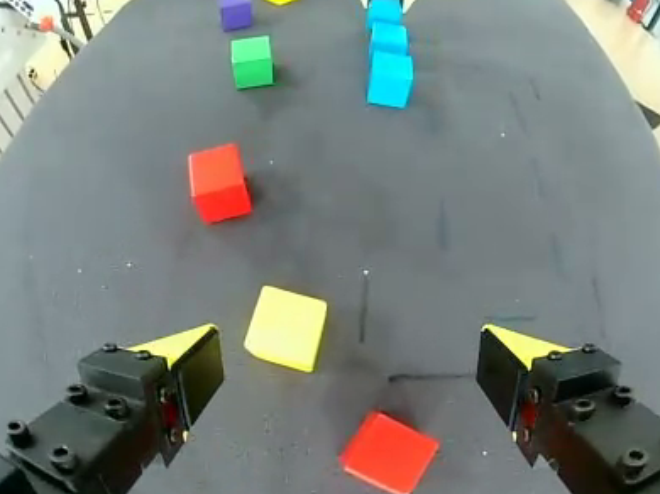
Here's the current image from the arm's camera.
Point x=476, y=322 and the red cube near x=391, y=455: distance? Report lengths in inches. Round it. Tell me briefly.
Estimated: 4 inches.
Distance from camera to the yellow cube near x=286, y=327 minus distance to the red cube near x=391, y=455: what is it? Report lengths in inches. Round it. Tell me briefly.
1 inch behind.
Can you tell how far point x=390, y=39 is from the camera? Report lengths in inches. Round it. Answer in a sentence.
It's roughly 10 inches from the lens.
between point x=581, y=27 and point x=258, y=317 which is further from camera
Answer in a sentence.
Point x=581, y=27 lies farther out.
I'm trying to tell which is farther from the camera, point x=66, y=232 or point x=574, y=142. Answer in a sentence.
The more distant is point x=574, y=142.
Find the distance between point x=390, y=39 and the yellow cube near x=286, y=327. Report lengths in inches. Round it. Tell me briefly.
Roughly 9 inches.
